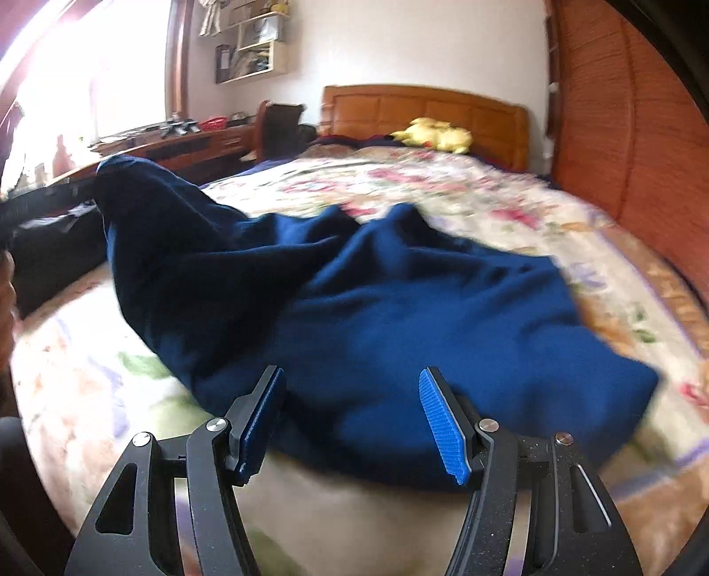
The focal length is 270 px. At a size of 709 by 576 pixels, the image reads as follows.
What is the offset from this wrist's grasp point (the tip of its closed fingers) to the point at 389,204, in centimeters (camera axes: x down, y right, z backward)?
(-24.5, 7.8, -42.3)

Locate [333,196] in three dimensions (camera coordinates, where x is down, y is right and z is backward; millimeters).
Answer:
(-247, -45, -607)

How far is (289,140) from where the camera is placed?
4.549ft

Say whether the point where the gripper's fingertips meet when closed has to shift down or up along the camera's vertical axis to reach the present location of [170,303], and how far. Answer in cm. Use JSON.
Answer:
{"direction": "up", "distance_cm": 3.6}

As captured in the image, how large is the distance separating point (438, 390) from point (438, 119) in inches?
73.42

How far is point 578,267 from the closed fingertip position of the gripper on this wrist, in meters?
0.46

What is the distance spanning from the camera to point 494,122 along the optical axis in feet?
4.27

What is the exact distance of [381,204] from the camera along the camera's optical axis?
555mm

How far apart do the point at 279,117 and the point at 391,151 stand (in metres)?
0.64

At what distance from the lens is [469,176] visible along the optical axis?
1.03 m

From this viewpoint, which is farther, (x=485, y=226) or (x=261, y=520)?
(x=485, y=226)

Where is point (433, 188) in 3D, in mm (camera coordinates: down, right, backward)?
(-332, 238, -727)

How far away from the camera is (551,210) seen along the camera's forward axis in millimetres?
560

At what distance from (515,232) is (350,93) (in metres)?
1.71

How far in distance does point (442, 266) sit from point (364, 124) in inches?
70.02

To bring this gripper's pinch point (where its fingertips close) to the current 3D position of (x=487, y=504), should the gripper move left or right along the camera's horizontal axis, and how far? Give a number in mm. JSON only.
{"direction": "right", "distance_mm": 30}

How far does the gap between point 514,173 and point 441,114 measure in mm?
614

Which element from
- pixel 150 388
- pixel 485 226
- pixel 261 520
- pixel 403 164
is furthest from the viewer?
pixel 403 164

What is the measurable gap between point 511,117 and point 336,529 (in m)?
2.03

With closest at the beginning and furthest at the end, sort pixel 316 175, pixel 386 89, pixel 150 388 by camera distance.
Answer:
pixel 150 388, pixel 316 175, pixel 386 89

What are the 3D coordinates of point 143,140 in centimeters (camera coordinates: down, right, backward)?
(-97.2, -125.5, -105.7)

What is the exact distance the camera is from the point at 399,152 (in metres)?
1.33

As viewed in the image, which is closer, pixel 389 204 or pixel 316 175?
pixel 389 204

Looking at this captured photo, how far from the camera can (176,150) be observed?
3.609 feet

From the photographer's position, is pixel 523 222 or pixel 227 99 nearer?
pixel 523 222

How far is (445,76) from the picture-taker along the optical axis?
4.214 feet

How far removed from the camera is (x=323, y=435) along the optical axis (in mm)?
123
